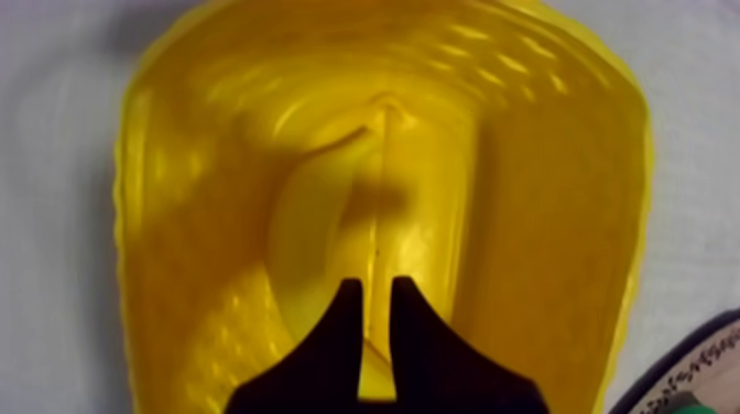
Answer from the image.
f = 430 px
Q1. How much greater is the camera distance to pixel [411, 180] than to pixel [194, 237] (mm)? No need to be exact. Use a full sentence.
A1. The range offset of pixel [411, 180] beyond pixel [194, 237] is 56 millimeters.

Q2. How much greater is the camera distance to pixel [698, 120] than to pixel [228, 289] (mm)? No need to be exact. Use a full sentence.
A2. The range offset of pixel [698, 120] beyond pixel [228, 289] is 34 millimeters.

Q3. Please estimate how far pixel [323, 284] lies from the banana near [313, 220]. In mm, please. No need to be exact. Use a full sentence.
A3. Pixel [323, 284] and the banana near [313, 220] sit about 34 millimeters from each other.

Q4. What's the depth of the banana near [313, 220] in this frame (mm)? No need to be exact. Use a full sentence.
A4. From the viewpoint of this photo, the banana near [313, 220] is 220 millimeters away.

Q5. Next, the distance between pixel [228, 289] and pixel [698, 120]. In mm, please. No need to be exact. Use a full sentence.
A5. As the crow flies, pixel [228, 289] to pixel [698, 120] is 334 millimeters.

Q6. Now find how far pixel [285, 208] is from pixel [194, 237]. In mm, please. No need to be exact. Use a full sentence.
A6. As the crow flies, pixel [194, 237] to pixel [285, 208] is 57 millimeters.

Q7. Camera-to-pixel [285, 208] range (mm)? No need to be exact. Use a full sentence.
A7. The estimated depth of pixel [285, 208] from the camera is 220 millimeters.

